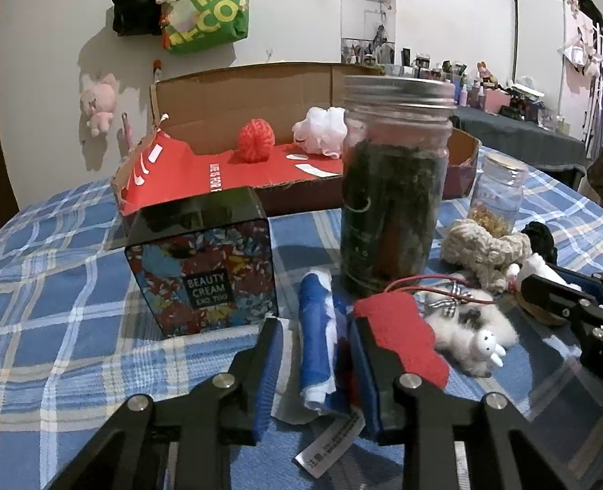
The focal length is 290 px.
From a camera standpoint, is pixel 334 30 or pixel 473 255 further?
pixel 334 30

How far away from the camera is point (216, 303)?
14.3 centimetres

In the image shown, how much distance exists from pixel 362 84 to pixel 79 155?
144.2cm

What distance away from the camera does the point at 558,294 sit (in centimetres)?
11.9

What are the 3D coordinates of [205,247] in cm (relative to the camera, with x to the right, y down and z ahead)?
(-4.3, 0.1, 12.6)

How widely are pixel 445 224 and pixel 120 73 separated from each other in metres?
1.33

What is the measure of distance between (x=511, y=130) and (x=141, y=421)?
1.18m

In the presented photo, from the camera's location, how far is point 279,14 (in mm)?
974

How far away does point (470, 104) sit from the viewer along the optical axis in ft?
3.89

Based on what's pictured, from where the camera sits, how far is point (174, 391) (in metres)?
0.12

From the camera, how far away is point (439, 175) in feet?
0.45

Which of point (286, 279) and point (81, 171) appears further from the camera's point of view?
point (81, 171)

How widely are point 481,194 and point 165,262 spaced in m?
0.23

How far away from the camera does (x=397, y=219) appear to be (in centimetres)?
14.3

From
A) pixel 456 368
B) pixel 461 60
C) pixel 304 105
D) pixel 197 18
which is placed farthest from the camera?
pixel 461 60

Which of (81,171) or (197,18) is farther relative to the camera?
(81,171)

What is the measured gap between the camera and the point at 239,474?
0.292ft

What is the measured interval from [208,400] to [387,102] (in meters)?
0.13

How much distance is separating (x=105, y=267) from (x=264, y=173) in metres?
0.22

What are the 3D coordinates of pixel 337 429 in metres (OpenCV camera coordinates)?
(0.015, 0.078, 0.104)

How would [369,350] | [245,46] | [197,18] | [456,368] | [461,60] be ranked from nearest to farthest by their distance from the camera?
[369,350] → [456,368] → [197,18] → [245,46] → [461,60]

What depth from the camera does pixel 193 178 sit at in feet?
1.16

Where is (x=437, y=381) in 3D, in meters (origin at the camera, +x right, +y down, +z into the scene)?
(0.055, 0.056, 0.100)
